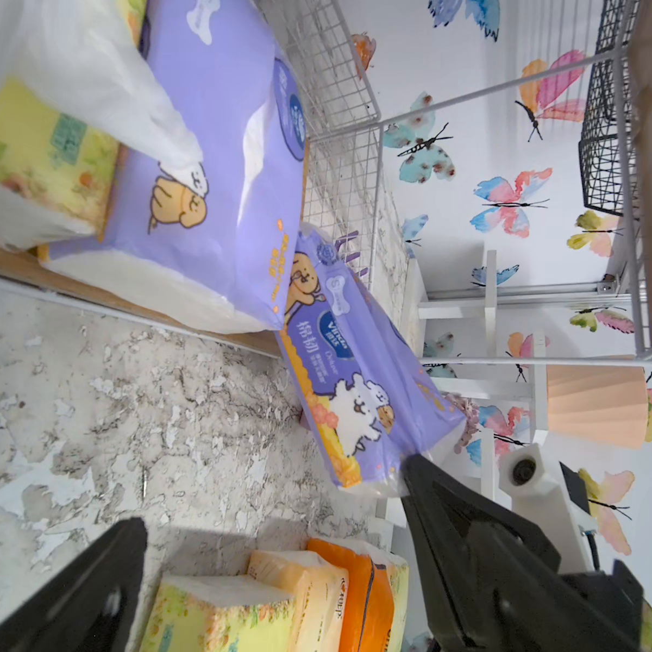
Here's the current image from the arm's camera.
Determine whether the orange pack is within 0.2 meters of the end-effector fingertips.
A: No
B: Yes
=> A: No
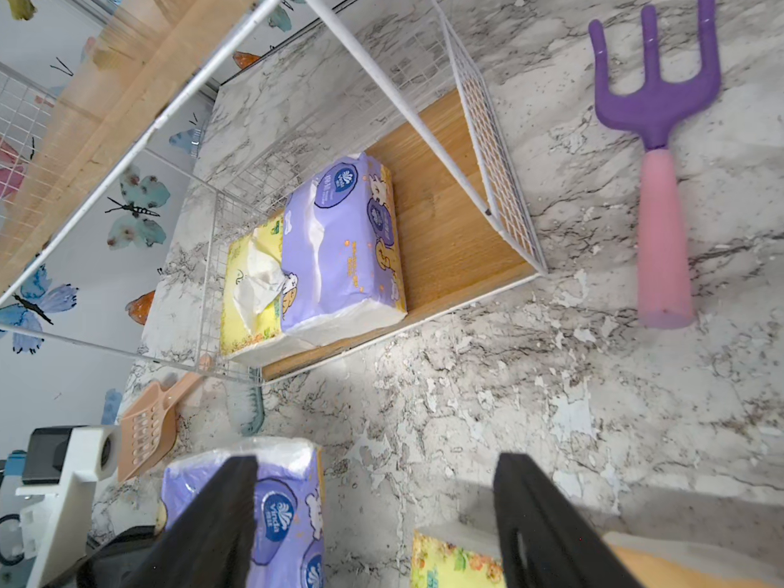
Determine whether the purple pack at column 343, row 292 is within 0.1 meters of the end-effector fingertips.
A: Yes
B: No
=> B: No
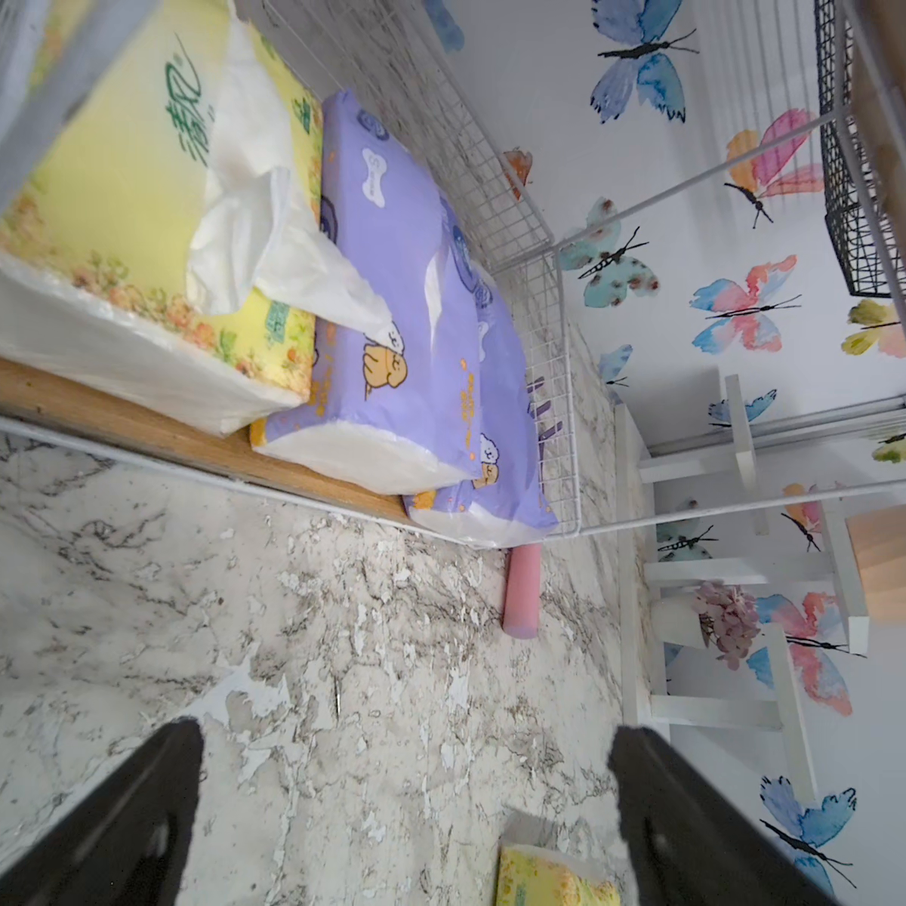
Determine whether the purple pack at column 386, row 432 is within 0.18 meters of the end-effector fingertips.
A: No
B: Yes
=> B: Yes
